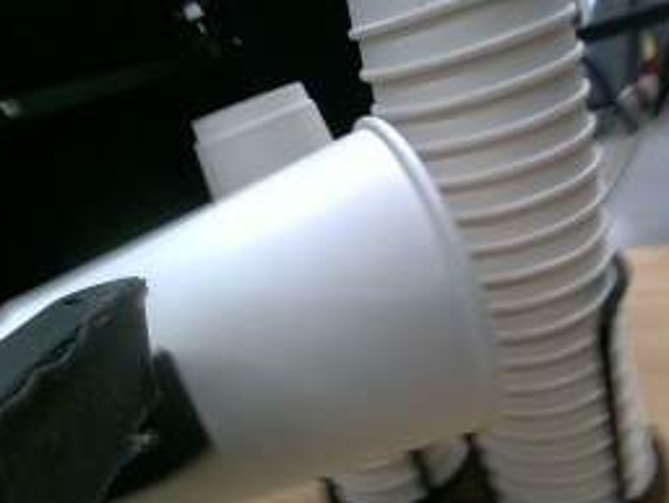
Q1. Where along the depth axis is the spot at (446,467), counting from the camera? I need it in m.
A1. approx. 0.317 meters

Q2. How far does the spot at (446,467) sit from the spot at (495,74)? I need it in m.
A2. approx. 0.223 meters

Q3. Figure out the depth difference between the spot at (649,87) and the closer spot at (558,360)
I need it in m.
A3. approx. 3.206 meters

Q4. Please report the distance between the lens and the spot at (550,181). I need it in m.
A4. approx. 0.207 meters

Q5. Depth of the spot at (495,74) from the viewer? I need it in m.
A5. approx. 0.193 meters

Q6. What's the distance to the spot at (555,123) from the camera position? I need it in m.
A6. approx. 0.202 meters

